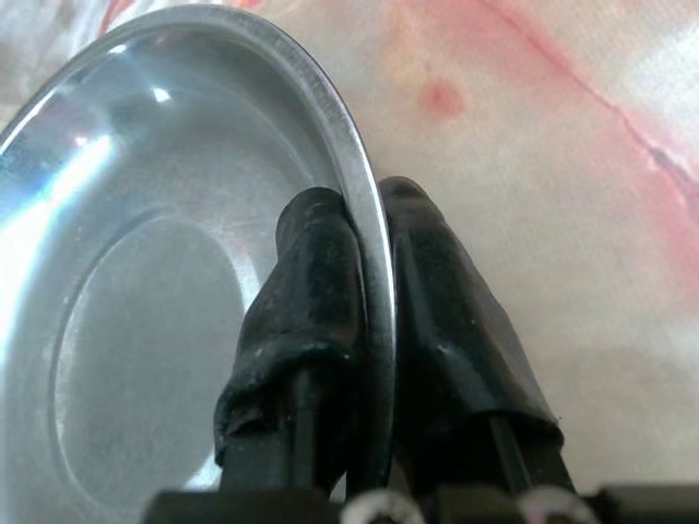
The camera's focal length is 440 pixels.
farther from camera (point x=164, y=325 vs point x=529, y=62): point x=164, y=325
point x=675, y=370 z-depth: 79mm
point x=412, y=23 distance from viewpoint: 120mm
point x=477, y=292 distance to camera: 60mm
point x=286, y=216 depth value: 77mm
point x=592, y=141 depth: 94mm
Distance (point x=286, y=216, point x=412, y=23): 77mm
